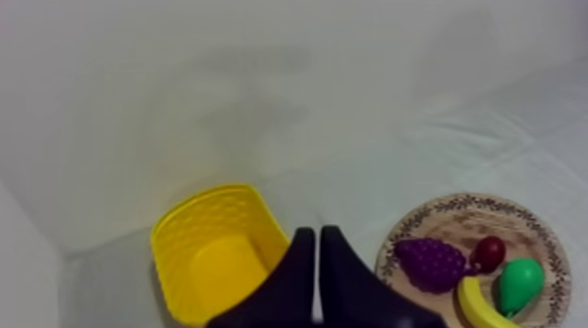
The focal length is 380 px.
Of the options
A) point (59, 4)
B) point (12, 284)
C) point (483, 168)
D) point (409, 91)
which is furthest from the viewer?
point (409, 91)

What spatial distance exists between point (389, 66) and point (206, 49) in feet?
1.187

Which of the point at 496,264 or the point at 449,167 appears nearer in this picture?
the point at 496,264

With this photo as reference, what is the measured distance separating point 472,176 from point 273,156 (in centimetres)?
39.7

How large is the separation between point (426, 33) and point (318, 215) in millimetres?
427

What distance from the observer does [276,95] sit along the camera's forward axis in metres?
0.670

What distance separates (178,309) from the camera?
1.596ft

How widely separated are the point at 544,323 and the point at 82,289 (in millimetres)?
811

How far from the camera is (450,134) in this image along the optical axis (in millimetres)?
781

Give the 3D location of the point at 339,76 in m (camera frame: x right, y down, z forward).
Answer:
(0.085, -0.165, 0.693)

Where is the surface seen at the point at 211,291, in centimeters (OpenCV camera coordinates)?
(-13.9, 21.2, 59.3)

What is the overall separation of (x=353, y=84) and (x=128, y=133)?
42.7cm

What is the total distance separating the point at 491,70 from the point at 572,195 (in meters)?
0.383

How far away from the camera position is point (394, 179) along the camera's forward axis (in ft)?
2.344

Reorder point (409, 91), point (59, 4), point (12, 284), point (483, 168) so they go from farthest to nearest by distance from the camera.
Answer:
point (409, 91), point (483, 168), point (12, 284), point (59, 4)

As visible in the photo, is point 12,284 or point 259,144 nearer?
point 12,284

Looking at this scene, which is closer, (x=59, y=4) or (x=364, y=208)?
(x=59, y=4)

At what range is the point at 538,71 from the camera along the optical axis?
0.905 metres

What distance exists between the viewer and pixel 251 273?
612mm

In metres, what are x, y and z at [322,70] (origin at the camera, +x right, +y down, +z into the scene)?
(0.051, -0.170, 0.673)

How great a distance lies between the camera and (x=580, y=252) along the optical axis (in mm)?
500

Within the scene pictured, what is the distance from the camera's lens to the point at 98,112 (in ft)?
1.844

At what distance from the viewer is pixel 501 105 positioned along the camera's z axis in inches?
32.66
